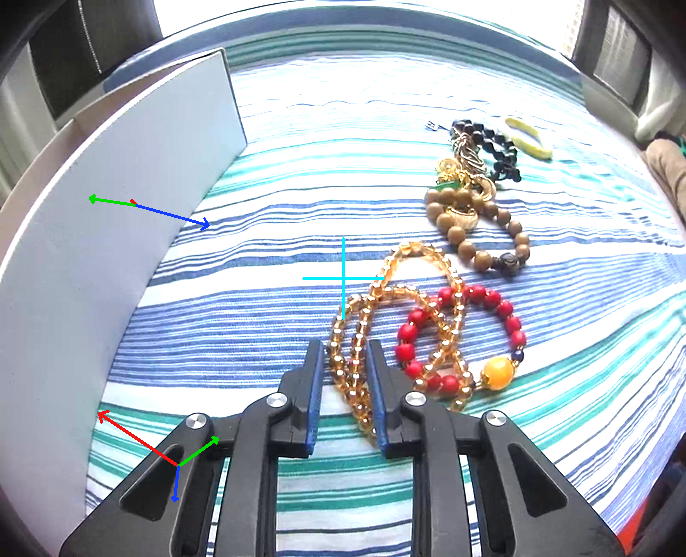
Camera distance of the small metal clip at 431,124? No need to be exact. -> From the viewpoint of this photo, the small metal clip at 431,124 is 22 cm away.
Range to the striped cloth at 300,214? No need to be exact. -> The striped cloth at 300,214 sits 17 cm from the camera.
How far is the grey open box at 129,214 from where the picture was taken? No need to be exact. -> In this image, the depth of the grey open box at 129,214 is roughly 12 cm.
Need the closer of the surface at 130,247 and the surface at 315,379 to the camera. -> In the comparison between the surface at 130,247 and the surface at 315,379, the closer to the camera is the surface at 315,379.
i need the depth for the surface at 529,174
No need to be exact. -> The surface at 529,174 sits 19 cm from the camera.
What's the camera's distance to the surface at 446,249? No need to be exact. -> The distance between the camera and the surface at 446,249 comes out to 15 cm.
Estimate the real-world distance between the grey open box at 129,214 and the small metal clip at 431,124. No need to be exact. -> The small metal clip at 431,124 lies at a distance from the grey open box at 129,214 of about 27 cm.
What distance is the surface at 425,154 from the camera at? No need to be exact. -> The distance between the camera and the surface at 425,154 comes out to 20 cm.
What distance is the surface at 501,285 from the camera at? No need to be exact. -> The scene depth at the surface at 501,285 is 14 cm.
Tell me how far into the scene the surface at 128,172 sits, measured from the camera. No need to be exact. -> The photo places the surface at 128,172 at a depth of 10 cm.
